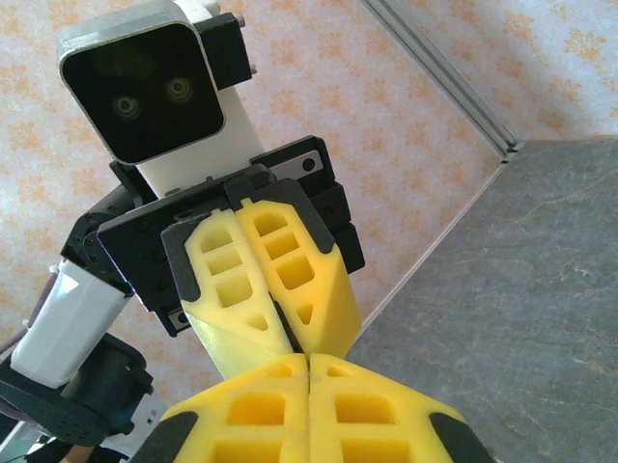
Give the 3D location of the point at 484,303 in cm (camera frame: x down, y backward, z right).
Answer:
(11.1, -55.7, 25.4)

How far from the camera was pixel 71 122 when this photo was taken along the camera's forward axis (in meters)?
0.673

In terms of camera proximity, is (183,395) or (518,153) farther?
(183,395)

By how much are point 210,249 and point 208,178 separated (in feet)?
0.126

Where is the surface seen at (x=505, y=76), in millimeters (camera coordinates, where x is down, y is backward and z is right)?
(-263, -647, 333)

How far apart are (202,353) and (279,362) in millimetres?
791

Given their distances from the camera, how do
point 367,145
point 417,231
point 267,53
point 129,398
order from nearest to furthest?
point 129,398 → point 267,53 → point 367,145 → point 417,231

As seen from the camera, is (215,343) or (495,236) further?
(495,236)

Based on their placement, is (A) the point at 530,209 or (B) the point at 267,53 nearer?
(A) the point at 530,209

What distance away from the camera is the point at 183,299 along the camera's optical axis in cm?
11.3

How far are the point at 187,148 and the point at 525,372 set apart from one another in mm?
460

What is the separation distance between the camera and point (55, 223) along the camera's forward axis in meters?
0.705

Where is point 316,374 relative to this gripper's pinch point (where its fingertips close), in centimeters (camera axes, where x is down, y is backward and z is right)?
(-0.5, 1.6, 0.0)

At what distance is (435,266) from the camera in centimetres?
71.1

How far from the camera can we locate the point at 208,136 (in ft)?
0.462

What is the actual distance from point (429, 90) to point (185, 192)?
2.392ft

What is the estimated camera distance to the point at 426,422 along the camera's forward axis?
0.199 ft

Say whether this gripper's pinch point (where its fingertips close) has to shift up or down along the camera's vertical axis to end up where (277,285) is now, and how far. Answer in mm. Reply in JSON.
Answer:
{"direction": "up", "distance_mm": 18}

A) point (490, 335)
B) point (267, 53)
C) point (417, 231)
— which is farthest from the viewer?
point (417, 231)

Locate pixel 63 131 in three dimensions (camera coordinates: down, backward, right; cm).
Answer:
(-17.5, -67.4, -45.0)

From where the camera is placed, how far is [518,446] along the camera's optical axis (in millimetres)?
392

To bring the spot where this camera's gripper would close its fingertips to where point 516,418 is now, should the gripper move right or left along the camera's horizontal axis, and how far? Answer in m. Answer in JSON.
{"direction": "right", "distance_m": 0.223}

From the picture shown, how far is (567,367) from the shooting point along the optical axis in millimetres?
404

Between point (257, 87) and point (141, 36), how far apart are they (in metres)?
0.643

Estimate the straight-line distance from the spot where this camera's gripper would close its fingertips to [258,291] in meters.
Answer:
0.029

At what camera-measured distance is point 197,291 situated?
115 millimetres

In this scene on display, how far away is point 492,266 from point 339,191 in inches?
19.74
